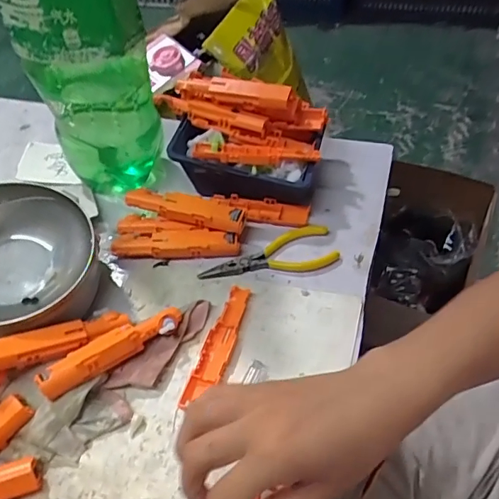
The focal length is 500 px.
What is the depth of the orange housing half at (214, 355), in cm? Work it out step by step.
Endpoints: (237, 286), (185, 409)
Real size ~ 11.1 cm
Size in the image = sqrt((237 - 185)**2 + (409 - 286)**2) = 134 px
Depth = focal length * real size / size in the image = 500 * 11.1 / 134 = 41.4 cm
